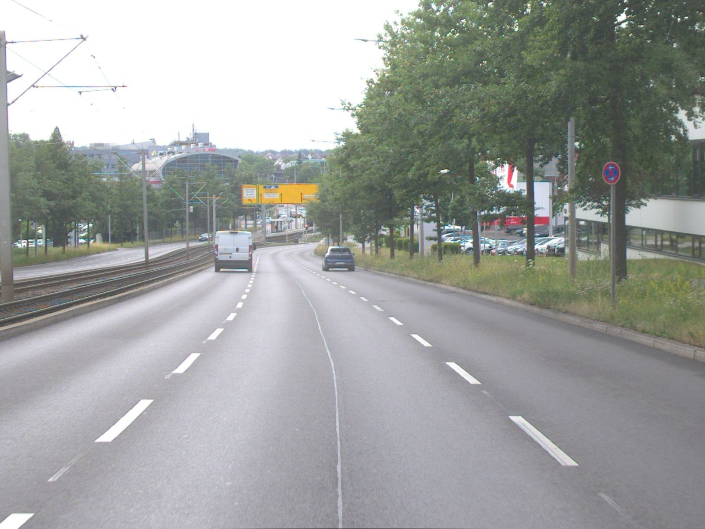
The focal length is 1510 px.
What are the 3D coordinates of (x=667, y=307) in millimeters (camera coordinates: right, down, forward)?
(5542, 752, 26598)

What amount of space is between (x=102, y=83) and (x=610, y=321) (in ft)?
66.9

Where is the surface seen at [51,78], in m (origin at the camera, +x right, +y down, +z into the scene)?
(-8.38, -5.16, 42.05)

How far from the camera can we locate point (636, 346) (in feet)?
72.9

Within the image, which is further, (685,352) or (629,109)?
(629,109)

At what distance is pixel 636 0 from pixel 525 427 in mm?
11294

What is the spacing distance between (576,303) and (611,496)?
22393 millimetres

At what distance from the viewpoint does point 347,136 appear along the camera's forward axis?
7923 cm

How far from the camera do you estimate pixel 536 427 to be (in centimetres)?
1249

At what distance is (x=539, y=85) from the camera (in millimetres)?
32653

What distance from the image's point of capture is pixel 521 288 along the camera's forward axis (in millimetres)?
40255

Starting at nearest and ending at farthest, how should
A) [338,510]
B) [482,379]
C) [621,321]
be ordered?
[338,510], [482,379], [621,321]

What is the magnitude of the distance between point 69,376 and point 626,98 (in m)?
17.1

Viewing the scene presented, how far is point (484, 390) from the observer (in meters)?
15.6

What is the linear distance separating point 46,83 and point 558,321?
1915 centimetres

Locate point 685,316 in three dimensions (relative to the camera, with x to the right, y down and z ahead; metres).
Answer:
(5.19, 0.81, 23.52)

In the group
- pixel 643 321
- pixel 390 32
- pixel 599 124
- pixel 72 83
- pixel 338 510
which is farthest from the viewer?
pixel 390 32

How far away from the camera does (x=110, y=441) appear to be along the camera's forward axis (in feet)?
37.0

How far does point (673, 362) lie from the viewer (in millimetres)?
19481

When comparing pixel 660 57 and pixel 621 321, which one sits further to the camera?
pixel 660 57

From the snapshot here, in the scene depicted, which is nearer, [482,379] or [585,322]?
[482,379]

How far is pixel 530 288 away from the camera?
37535mm

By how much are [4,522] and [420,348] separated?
1380 cm
